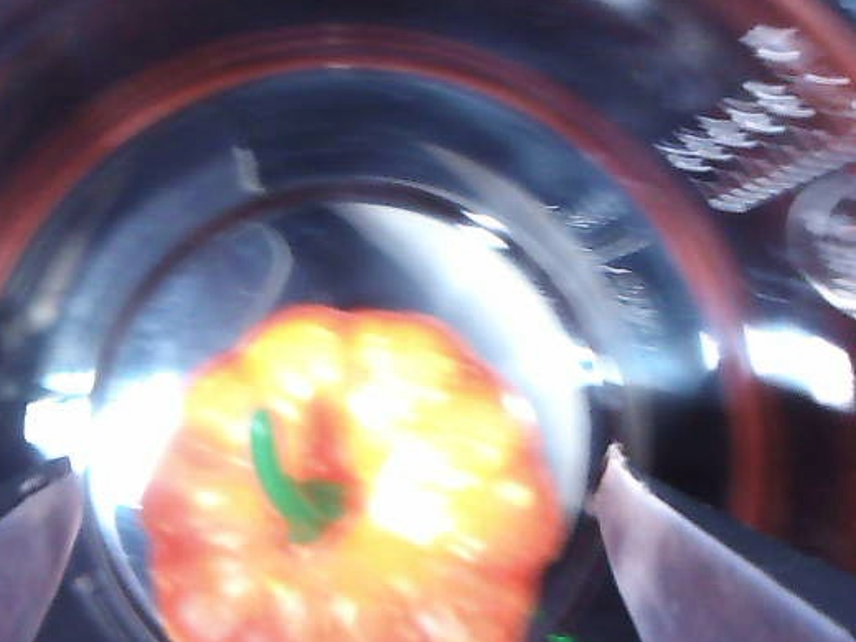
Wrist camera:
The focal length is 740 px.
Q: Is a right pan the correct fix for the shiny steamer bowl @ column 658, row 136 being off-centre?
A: Yes
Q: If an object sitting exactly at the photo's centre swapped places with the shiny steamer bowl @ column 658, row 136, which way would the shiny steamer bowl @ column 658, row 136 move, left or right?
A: Left
